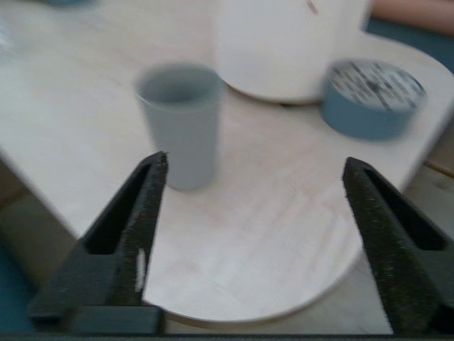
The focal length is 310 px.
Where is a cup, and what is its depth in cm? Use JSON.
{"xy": [181, 125], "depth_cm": 29.7}
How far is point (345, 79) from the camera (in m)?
0.424
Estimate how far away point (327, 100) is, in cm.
43.4
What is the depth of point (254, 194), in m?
0.353
